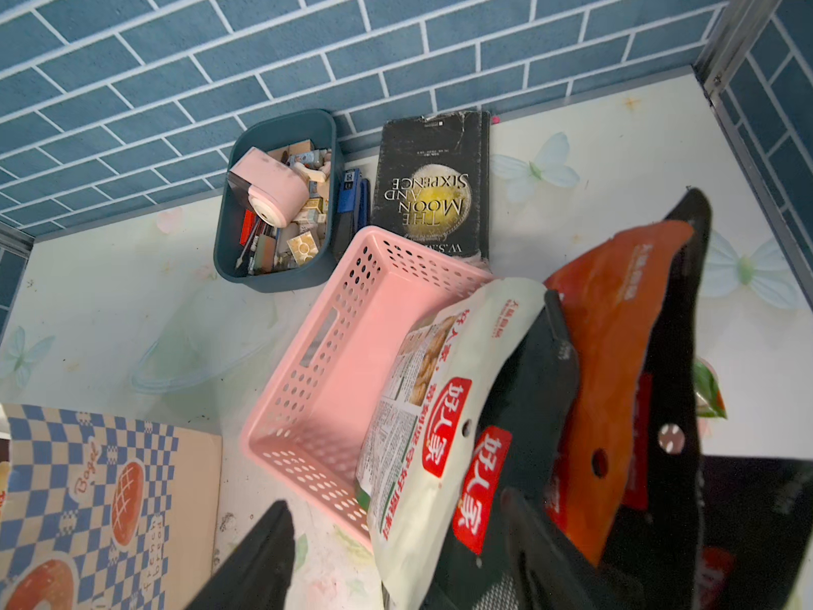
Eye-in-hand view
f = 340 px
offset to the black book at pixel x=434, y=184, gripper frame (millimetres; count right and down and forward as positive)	(+52, -31, +421)
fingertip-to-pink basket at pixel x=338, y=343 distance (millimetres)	327
